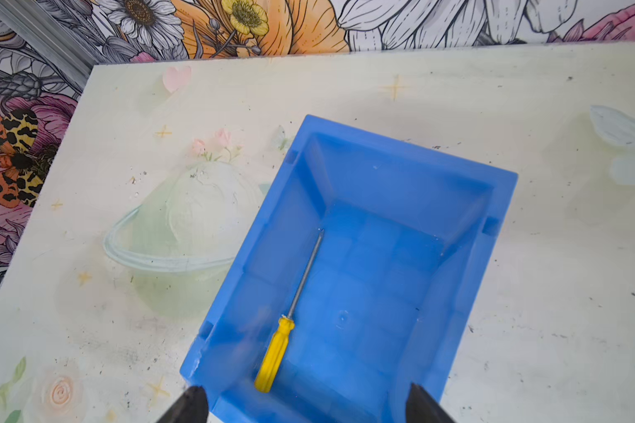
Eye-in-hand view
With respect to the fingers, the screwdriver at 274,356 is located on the left.
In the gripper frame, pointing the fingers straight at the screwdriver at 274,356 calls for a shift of 2.7cm to the left and 13.2cm down.
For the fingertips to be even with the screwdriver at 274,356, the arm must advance 13.6cm.
